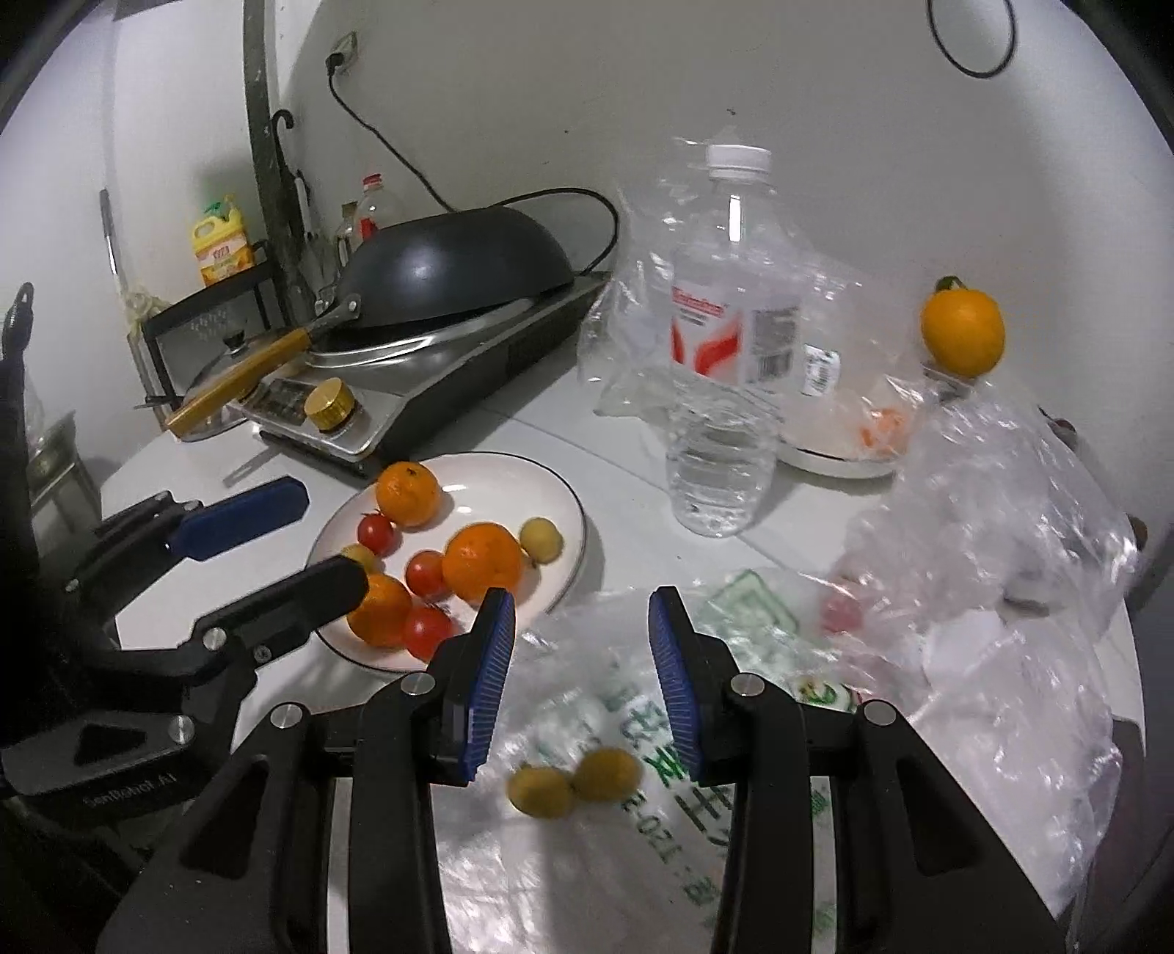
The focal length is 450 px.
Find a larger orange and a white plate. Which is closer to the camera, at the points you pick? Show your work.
Larger orange: at (483, 558), depth ≈ 22.2 cm
White plate: at (499, 488), depth ≈ 31.0 cm
Compare the depths: 22.2 < 31.0
Answer: larger orange
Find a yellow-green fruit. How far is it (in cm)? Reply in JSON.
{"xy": [609, 773], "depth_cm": 15.2}
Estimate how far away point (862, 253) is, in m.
0.39
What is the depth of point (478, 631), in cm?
9.6
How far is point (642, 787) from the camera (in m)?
0.16
